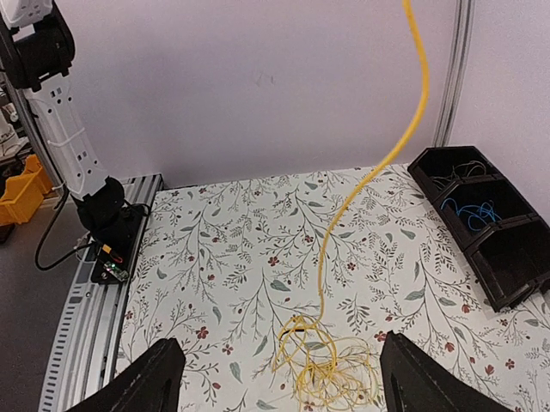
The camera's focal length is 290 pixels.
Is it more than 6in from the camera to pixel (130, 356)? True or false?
True
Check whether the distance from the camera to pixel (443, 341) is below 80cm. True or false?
True
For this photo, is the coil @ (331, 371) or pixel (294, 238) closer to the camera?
The coil @ (331, 371) is closer to the camera.
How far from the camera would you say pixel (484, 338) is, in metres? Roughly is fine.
I'd estimate 0.32m.
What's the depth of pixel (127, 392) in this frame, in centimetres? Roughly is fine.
About 6cm from the camera.
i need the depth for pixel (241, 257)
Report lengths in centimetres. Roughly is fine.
48cm, roughly.
